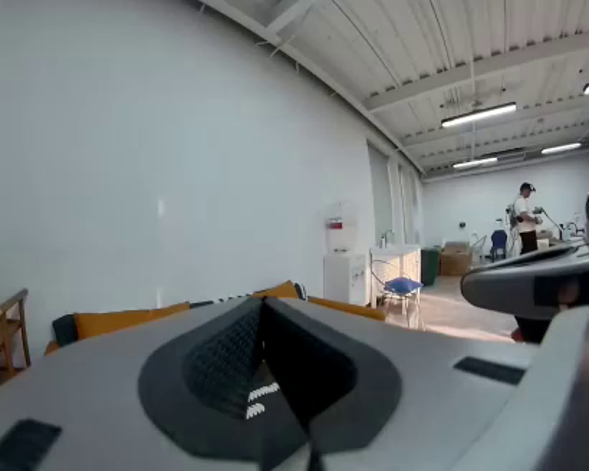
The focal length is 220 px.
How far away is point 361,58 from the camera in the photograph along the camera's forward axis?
185.2 cm

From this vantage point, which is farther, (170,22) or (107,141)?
(170,22)

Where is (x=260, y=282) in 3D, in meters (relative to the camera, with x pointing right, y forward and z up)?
(-0.223, 1.480, -0.322)

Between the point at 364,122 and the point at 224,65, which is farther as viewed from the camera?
the point at 364,122

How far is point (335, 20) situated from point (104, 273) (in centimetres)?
249.5

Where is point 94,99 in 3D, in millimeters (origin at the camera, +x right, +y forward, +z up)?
(-936, 623, 612)

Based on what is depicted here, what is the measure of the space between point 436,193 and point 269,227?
225.48 inches

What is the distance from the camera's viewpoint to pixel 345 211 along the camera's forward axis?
198.7cm

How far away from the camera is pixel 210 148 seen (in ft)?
3.783

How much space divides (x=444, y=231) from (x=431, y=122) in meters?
3.101

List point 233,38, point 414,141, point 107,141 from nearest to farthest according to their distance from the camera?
point 107,141 → point 233,38 → point 414,141

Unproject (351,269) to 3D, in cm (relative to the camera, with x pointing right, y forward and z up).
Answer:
(48.7, 190.3, -29.4)

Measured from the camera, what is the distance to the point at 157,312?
2.887 ft

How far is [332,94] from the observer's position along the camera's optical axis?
234.0cm

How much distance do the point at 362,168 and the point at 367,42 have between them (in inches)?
61.89

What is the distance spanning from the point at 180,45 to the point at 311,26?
1226 mm

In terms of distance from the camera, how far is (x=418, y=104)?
2.806 meters

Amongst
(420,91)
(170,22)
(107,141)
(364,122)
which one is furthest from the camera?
(364,122)

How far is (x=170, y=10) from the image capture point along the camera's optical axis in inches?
31.64

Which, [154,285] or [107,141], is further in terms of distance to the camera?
[154,285]

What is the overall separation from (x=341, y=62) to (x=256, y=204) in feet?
6.229

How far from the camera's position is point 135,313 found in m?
0.814

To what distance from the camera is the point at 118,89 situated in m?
0.704
